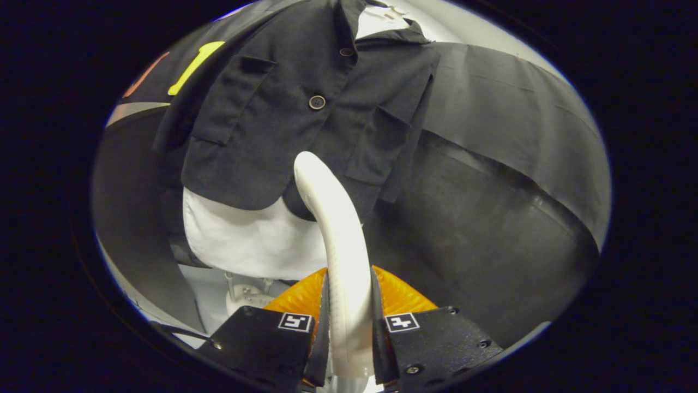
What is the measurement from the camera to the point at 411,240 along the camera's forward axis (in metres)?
0.443

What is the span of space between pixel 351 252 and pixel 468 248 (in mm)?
372

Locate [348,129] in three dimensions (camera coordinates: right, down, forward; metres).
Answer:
(-0.007, -0.099, 0.201)

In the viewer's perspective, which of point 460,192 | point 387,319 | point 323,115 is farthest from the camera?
point 460,192

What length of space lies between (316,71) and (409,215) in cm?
41.8

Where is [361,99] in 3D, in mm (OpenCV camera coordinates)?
(9, -140, 182)

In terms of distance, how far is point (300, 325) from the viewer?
0.054 metres

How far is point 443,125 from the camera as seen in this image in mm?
364

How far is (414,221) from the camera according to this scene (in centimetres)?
43.7

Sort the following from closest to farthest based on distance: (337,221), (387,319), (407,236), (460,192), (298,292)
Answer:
1. (387,319)
2. (298,292)
3. (337,221)
4. (460,192)
5. (407,236)

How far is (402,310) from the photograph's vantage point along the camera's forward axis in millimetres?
75

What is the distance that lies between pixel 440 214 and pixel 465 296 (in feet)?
0.896

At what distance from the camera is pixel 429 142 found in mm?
407

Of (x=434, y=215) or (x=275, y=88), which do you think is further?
(x=434, y=215)

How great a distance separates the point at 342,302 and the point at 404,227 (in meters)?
0.395

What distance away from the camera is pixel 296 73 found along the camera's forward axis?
131 millimetres

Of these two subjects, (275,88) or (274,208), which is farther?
(274,208)

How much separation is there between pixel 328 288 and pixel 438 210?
37.3 cm

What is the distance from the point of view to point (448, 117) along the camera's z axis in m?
0.355

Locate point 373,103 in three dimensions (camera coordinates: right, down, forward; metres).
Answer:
(0.025, -0.140, 0.193)

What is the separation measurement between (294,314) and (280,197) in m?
0.153

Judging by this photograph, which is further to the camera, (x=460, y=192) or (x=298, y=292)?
(x=460, y=192)

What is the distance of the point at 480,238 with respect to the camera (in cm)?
32.7
